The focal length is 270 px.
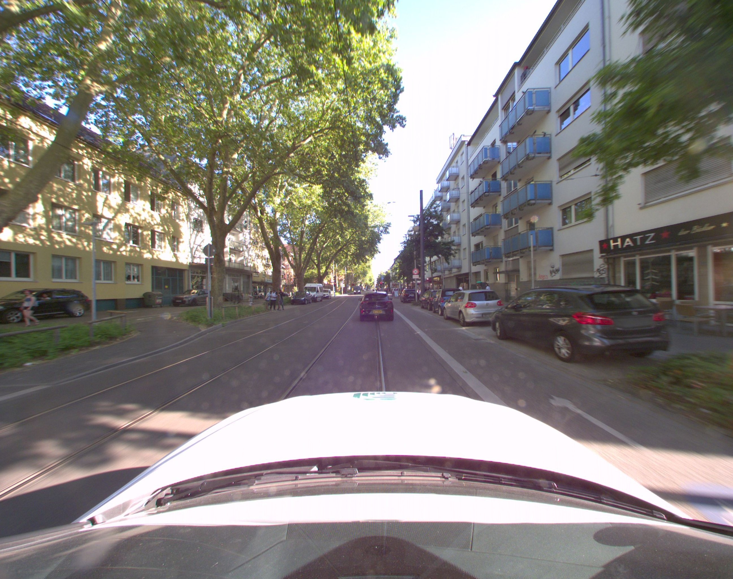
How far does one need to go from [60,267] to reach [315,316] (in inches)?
724

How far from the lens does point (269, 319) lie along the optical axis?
15.7 metres

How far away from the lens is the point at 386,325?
1180cm

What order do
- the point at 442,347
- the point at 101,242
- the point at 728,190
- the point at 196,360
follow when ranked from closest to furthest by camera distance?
the point at 196,360
the point at 442,347
the point at 728,190
the point at 101,242

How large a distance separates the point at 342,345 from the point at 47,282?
22.7 meters

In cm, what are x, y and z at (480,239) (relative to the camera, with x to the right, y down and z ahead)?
(1092, -483, 2740)

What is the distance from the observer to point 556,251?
1602 cm

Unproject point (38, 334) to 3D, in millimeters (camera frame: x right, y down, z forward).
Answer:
(-10259, 1428, 8436)

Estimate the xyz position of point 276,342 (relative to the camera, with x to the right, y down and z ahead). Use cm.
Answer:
(-289, 164, 833)

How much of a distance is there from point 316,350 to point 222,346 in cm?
302

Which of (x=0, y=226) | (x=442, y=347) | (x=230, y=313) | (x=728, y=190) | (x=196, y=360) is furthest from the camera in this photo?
(x=230, y=313)

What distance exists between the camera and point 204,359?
20.8 ft

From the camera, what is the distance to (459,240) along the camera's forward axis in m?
32.8

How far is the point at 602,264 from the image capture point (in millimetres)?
12821

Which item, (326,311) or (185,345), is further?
(326,311)

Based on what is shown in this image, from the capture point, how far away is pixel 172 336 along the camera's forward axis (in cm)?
961

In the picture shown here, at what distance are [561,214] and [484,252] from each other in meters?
7.65

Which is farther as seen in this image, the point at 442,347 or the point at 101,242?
the point at 101,242

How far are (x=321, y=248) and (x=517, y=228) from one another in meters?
38.1

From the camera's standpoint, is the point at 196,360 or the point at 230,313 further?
the point at 230,313

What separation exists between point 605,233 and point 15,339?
21.7 metres

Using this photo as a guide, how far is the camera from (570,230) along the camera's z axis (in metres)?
14.9

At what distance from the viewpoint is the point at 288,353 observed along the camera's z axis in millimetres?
6767
